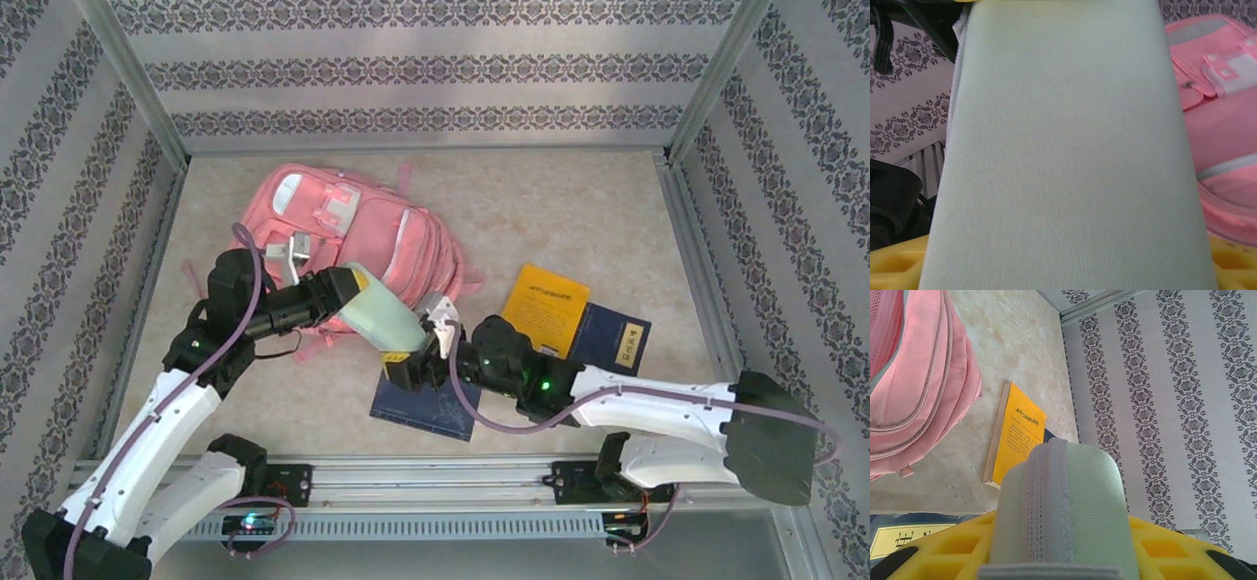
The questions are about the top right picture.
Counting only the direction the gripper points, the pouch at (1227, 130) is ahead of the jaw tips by 17.9 centimetres.
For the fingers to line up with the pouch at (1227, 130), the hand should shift 18.5 centimetres right.
